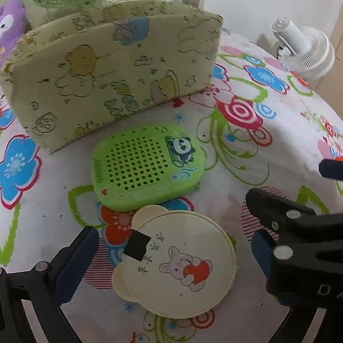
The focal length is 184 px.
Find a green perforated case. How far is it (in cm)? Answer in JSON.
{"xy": [147, 164], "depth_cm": 14.1}
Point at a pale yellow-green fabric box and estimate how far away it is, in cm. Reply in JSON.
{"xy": [109, 76], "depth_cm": 12.1}
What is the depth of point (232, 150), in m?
0.16
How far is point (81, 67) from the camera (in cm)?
10.0
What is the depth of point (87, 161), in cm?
14.8
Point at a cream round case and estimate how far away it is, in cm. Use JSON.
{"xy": [176, 262], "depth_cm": 10.6}
